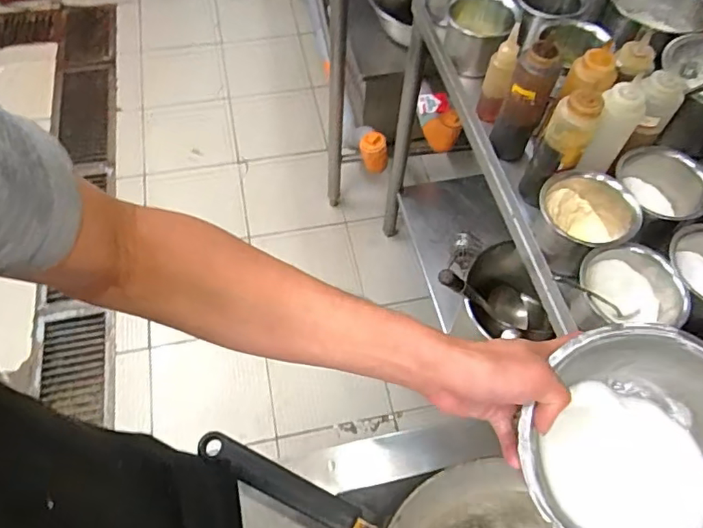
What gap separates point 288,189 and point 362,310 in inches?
50.52

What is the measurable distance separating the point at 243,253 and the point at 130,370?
1113mm

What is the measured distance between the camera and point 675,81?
0.628m

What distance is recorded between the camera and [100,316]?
53.21 inches

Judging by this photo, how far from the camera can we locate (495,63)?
29.69 inches

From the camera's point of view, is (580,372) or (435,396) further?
(580,372)

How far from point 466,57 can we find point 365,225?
2.466 feet

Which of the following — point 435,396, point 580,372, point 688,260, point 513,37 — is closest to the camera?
point 435,396

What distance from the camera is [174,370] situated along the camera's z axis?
53.00 inches

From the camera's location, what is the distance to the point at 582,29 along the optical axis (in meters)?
0.809

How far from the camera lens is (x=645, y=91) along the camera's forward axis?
630 millimetres

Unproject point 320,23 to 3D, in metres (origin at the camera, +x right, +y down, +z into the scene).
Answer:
(-0.109, -0.844, 1.886)

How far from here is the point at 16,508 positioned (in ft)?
0.720

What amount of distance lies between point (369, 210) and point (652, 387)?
1194mm

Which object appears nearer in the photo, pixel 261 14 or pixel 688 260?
pixel 688 260

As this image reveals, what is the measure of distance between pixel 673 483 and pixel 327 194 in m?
1.266

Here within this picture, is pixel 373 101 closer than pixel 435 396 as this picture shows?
No

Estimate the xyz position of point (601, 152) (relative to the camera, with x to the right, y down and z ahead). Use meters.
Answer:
(0.311, -0.139, 0.669)

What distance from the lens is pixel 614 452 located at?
398mm

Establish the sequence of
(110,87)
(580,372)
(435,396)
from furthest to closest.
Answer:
(110,87) → (580,372) → (435,396)

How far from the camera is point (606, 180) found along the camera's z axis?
25.62 inches

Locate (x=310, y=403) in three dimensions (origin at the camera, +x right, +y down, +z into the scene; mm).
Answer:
(-103, 349, 1341)

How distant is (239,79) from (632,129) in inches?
56.54
